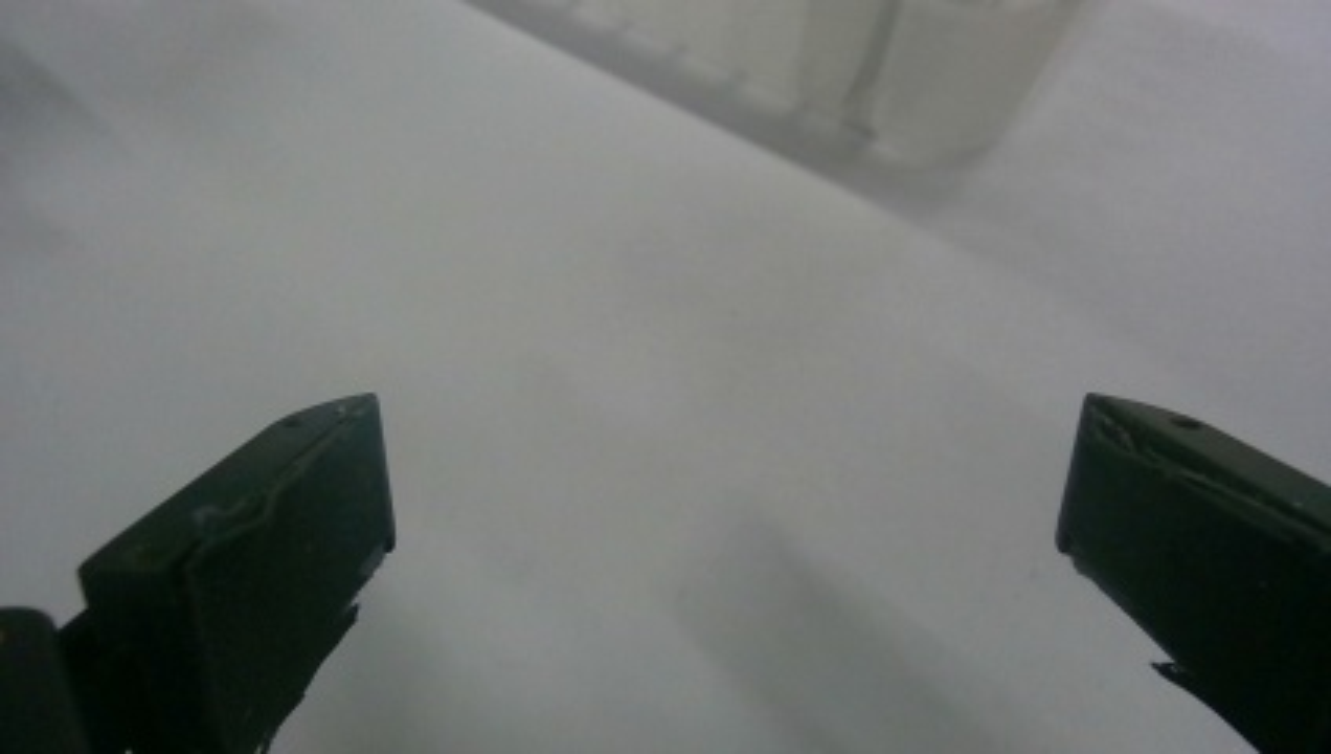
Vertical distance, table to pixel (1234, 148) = 0 centimetres
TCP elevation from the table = 5 centimetres
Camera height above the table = 15 centimetres
